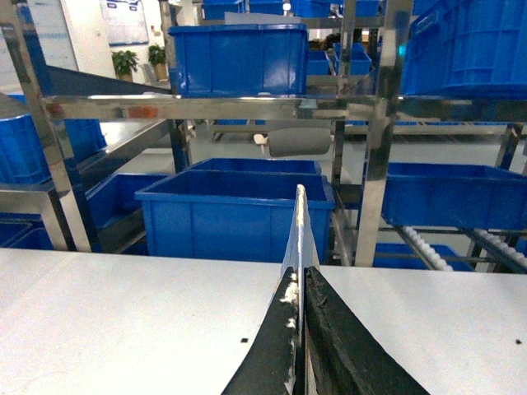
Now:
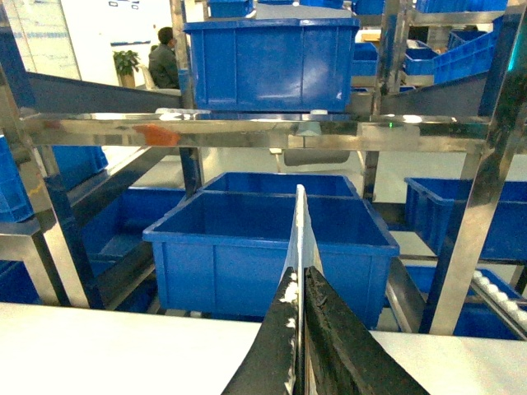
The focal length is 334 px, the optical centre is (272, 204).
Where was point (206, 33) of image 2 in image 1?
[185, 35]
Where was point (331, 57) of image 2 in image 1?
[285, 54]
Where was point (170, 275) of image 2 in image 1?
[157, 229]
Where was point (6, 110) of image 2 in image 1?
[32, 93]
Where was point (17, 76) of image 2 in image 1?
[41, 69]
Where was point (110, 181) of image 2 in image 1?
[110, 156]
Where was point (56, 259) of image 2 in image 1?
[67, 213]
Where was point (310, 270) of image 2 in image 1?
on the gripper
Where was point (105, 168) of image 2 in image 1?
[105, 148]
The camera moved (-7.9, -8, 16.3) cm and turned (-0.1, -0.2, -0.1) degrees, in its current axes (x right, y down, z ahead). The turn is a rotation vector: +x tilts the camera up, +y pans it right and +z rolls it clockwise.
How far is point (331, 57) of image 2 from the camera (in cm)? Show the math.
Match in image 1: (285, 54)
Lens distortion: small
With the camera's turn undone = (285, 54) rotated by (0.1, 0.2, 0.1) degrees = (286, 53)
Parallax in x = 286 - 331 = -45 px
Pixels from centre = 286 - 272 = 14 px
Depth = (focal length * move right - pixels from centre * move ahead) / parallax = (334 * (-7.9) - 14 * 16.3) / (-45) = (-2638.6 - 228.2) / (-45) = -2866.8 / (-45) = 63.7 cm
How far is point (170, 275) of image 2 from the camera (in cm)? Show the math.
Match in image 1: (157, 229)
Lens distortion: small
With the camera's turn undone = (157, 229) rotated by (0.1, 0.2, 0.1) degrees = (158, 228)
Parallax in y = 228 - 275 = -47 px
Pixels from centre = 228 - 204 = 24 px
Depth = (focal length * move down - pixels from centre * move ahead) / parallax = (334 * (-8) - 24 * 16.3) / (-47) = (-2672 - 391.2) / (-47) = -3063.2 / (-47) = 65.2 cm
